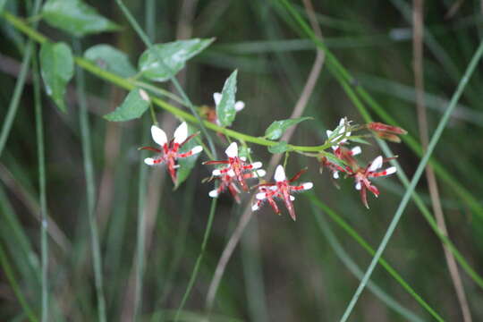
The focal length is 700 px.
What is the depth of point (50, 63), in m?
0.233
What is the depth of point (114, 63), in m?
0.243
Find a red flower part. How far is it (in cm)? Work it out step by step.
Location: (280, 191)
Edges: (251, 207), (311, 182)
Size in pixels = sqrt((311 - 251)^2 + (207 - 182)^2) = 65 px
Real size: about 1.8 cm
Depth = focal length * real size / size in pixels = 700 * 1.8 / 65 = 19.4 cm
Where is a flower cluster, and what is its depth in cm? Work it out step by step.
Location: (282, 186)
Edges: (144, 161), (394, 168)
Size in pixels = sqrt((394 - 144)^2 + (168 - 161)^2) = 250 px
Real size: about 7.1 cm
Depth = focal length * real size / size in pixels = 700 * 7.1 / 250 = 19.9 cm
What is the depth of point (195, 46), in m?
0.224
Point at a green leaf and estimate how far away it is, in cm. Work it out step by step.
Location: (169, 57)
Edges: (139, 71), (214, 38)
Size in pixels = sqrt((214 - 139)^2 + (71 - 38)^2) = 82 px
Real size: about 2.6 cm
Depth = focal length * real size / size in pixels = 700 * 2.6 / 82 = 22.2 cm
